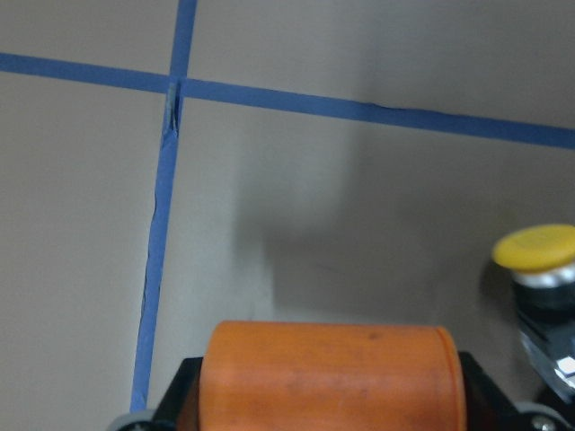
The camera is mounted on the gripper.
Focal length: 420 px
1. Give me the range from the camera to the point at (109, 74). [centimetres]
22.8
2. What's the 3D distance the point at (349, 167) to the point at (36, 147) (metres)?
0.177
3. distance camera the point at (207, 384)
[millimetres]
133
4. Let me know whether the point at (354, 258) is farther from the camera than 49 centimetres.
No.
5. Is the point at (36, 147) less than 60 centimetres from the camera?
Yes.
